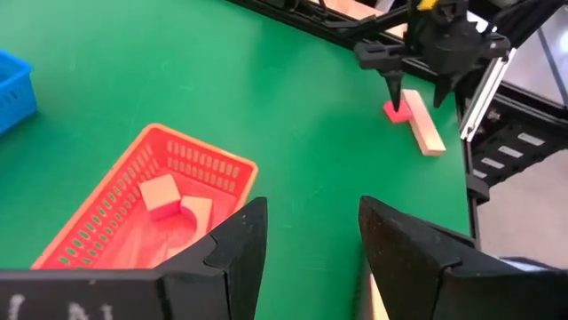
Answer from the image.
Is a left pan the correct fix for the tan bar being off-centre?
Answer:
No
To close the sideways distance to the tan bar, should the arm shift right or left as seen by the wrist camera?
Answer:
Right
Of the two upright gridlines in a rule-of-thirds overlay, which one, left or right, is closer to the red cube at 399,116?
Answer:
Right
If the photo were rotated 360 degrees, which side would the red cube at 399,116 end up on, right or left?
Answer:
Right
If the gripper is at the image centre, which way, left or right, must it move in the image to get away from the red bin at 133,213?
Answer:
Right
